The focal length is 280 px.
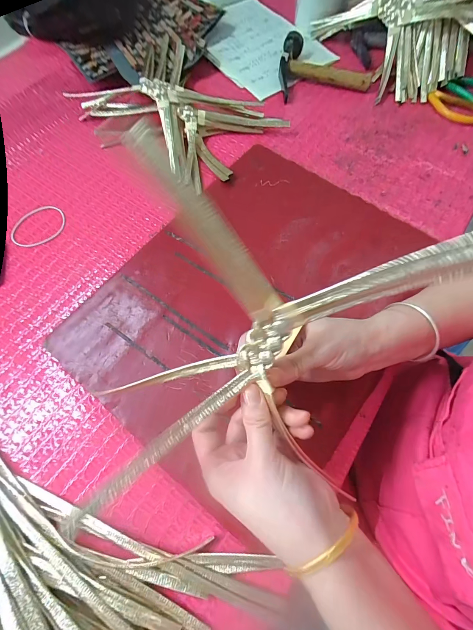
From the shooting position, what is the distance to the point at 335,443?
0.27 m

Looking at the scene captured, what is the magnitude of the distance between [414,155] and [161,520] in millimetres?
582

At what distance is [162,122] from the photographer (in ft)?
1.46

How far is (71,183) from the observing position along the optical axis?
435 mm

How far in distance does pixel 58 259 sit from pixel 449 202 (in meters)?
0.54

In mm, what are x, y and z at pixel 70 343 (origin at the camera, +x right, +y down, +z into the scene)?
(-179, 33, 302)

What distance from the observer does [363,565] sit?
0.15m

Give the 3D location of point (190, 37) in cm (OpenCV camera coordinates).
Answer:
(-7.8, -47.2, 51.9)

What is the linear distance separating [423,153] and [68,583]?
2.189 feet

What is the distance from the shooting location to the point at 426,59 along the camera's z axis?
0.48 metres

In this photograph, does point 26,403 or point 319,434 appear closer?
point 319,434

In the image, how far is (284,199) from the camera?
0.39 meters

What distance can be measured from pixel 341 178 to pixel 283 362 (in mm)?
349

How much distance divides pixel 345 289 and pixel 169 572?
273 millimetres

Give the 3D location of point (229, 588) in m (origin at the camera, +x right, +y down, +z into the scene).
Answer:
(-0.006, 0.234, 0.224)

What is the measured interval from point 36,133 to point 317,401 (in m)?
0.58

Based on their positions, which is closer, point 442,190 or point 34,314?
point 34,314

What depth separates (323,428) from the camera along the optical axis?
26.8 centimetres

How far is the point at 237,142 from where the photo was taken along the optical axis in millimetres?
463

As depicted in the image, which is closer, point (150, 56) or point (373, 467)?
point (373, 467)

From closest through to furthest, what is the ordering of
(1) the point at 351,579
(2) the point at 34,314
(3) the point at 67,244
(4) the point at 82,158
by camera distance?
(1) the point at 351,579 → (2) the point at 34,314 → (3) the point at 67,244 → (4) the point at 82,158

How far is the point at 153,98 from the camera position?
45.1 centimetres

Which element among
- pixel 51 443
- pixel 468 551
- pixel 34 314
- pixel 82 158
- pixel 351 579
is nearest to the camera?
pixel 351 579
